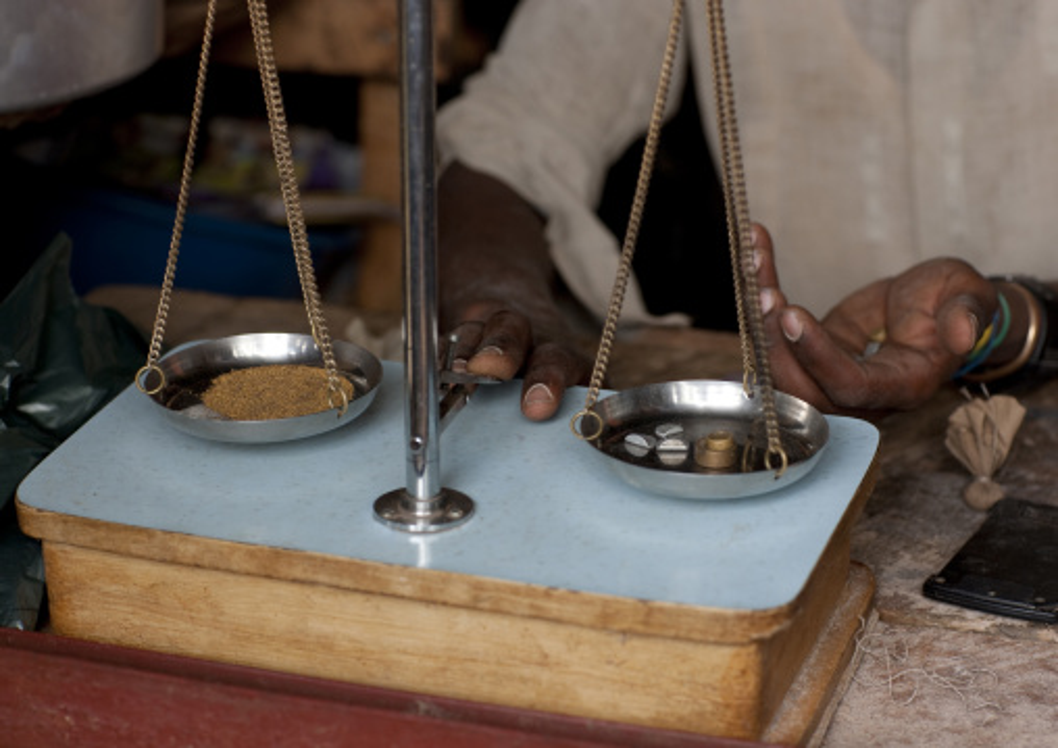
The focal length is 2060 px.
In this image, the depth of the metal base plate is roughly 25 inches.
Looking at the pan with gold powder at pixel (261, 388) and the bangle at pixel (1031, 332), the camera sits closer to the pan with gold powder.
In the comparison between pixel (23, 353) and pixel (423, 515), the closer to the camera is pixel (423, 515).
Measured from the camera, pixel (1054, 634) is 27 inches away.
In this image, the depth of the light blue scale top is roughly 27 inches.
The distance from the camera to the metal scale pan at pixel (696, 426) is 27 inches.
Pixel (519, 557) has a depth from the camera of 24 inches.
